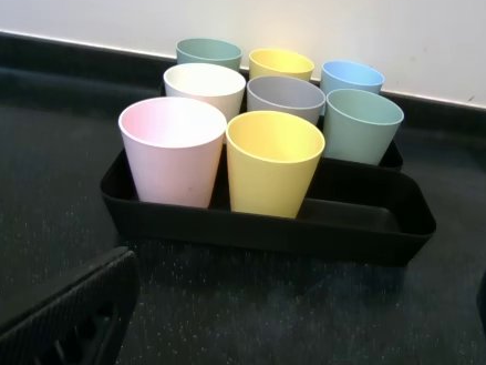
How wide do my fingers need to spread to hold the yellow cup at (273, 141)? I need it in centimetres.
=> 6.2 centimetres
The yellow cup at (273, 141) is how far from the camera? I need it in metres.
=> 0.304 metres
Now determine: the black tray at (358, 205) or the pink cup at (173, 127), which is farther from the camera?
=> The black tray
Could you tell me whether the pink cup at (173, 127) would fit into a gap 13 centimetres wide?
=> Yes
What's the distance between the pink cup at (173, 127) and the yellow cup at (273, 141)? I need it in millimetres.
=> 83 millimetres
